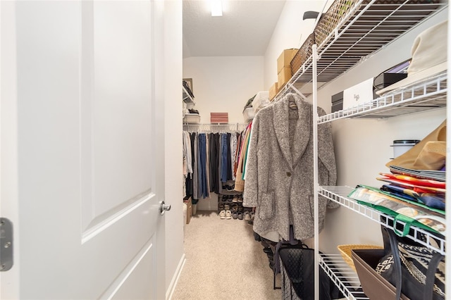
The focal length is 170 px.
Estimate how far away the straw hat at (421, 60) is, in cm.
45.3
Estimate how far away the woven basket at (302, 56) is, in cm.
119.9
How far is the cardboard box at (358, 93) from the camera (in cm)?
68.7
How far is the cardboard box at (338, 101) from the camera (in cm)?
88.1
